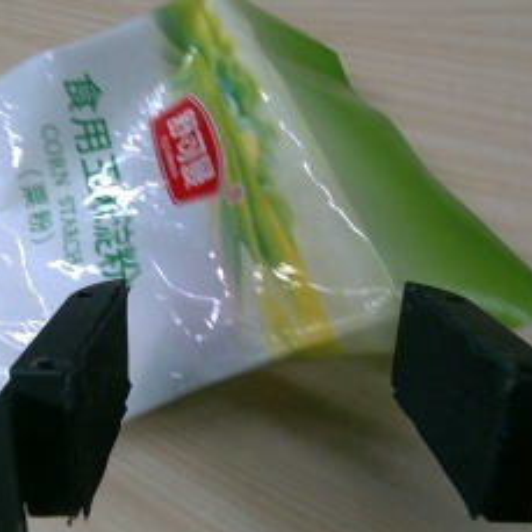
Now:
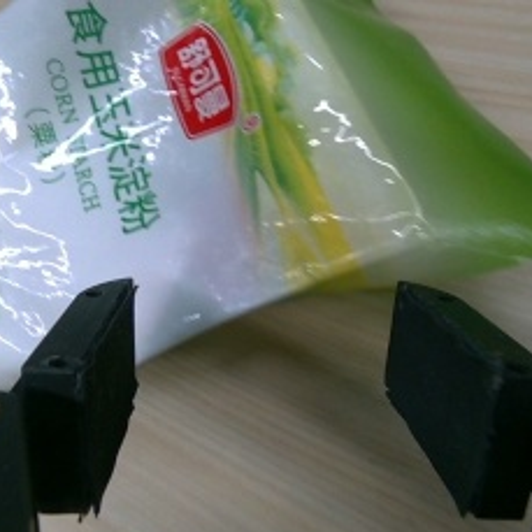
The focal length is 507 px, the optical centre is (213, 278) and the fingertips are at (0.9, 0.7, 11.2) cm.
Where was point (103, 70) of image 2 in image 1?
[95, 137]
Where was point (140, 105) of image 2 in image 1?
[129, 170]
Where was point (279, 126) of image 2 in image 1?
[262, 199]
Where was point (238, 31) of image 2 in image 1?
[224, 105]
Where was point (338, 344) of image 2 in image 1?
[315, 407]
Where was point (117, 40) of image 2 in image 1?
[111, 109]
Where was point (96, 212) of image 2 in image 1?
[78, 268]
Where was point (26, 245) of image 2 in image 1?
[12, 302]
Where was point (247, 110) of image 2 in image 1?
[231, 181]
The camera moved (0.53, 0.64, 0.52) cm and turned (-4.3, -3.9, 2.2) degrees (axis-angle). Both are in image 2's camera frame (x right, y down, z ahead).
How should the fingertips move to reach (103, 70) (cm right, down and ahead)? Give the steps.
Match in image 1: (95, 137)
Lens distortion: small
With the camera's turn undone = (95, 137) rotated by (4.3, 3.9, -2.2) degrees = (122, 101)
Disparity in y = 101 - 70 = 31 px
Pixels from centre = 101 - 278 = -177 px
Depth = (focal length × move down - pixels from centre × move ahead) / disparity = (507 × 0.64 - (-177) × 0.52) / 31 = (324.48 - (-92.04)) / 31 = 416.52 / 31 = 13.4 cm
Right of the camera = (x - centre x) × depth / focal length = (103 - 213) × 13.4 / 507 = -2.9 cm
Down from the camera = (y - centre y) × depth / focal length = (70 - 278) × 13.4 / 507 = -5.5 cm
Offset = (right, down, depth) - fingertips = (-2.9, -5.5, 13.4) - (0.9, 0.7, 11.2) = (-3.8, -6.2, 2.2) cm
Would closing now pinch that exact spot? no
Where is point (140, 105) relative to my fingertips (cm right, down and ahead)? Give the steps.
Match in image 1: (129, 170)
Lens distortion: small
With the camera's turn undone = (129, 170) rotated by (4.3, 3.9, -2.2) degrees = (158, 133)
Disparity in y = 133 - 105 = 28 px
Pixels from centre = 133 - 278 = -145 px
Depth = (focal length × move down - pixels from centre × move ahead) / disparity = (507 × 0.64 - (-145) × 0.52) / 28 = (324.48 - (-75.4)) / 28 = 399.88 / 28 = 14.3 cm
Right of the camera = (x - centre x) × depth / focal length = (140 - 213) × 14.3 / 507 = -2.1 cm
Down from the camera = (y - centre y) × depth / focal length = (105 - 278) × 14.3 / 507 = -4.9 cm
Offset = (right, down, depth) - fingertips = (-2.1, -4.9, 14.3) - (0.9, 0.7, 11.2) = (-3.0, -5.6, 3.1) cm
Would closing now pinch that exact spot? no
